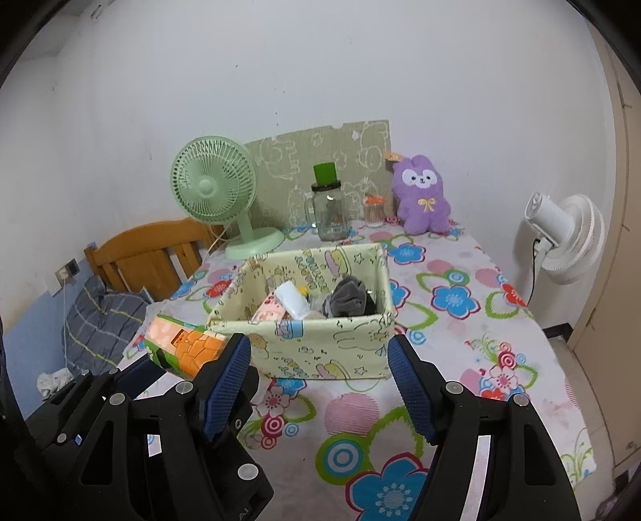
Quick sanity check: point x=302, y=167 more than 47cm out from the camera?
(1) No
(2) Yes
(2)
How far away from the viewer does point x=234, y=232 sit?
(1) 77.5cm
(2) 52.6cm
(1)
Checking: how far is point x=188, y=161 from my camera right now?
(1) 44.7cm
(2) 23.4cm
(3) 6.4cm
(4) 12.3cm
(1)
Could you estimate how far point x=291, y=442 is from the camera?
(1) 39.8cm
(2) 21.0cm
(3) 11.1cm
(2)
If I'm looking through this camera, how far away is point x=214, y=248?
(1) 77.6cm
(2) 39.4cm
(1)
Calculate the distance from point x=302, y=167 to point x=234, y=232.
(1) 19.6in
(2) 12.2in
(2)
